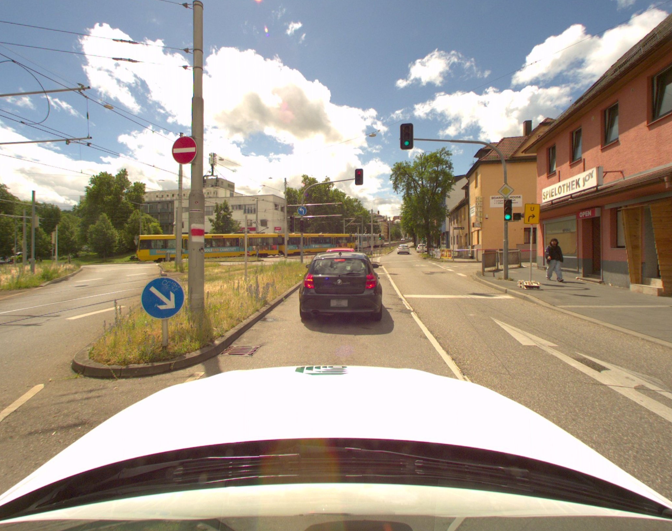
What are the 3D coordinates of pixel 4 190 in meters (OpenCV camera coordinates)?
(-78.40, -17.40, 69.07)

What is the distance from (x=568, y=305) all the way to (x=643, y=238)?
4385 millimetres

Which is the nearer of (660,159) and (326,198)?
(660,159)

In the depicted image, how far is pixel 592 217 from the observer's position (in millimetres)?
12829

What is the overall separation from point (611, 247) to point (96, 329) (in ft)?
49.4

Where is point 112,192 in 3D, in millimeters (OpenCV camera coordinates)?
(-50498, -16148, 67647)

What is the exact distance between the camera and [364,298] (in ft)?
20.1

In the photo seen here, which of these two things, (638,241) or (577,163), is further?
(577,163)

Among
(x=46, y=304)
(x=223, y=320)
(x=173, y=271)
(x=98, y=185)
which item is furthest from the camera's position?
(x=98, y=185)

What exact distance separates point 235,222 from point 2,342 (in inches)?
2422

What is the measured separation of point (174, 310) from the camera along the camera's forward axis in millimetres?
4516

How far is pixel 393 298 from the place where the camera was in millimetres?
9494

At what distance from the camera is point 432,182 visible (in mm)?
36331

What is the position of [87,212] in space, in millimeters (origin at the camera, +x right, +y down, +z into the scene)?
(-58383, -12146, 70026)

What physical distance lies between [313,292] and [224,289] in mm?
4781

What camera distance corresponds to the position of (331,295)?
6.18m

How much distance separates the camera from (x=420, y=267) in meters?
22.2

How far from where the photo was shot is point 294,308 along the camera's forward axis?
26.1 ft

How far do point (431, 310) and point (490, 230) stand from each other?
23.5 m

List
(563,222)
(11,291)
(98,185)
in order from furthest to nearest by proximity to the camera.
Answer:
(98,185), (563,222), (11,291)

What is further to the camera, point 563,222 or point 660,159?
point 563,222

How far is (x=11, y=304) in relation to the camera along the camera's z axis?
8881 mm

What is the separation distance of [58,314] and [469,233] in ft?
111
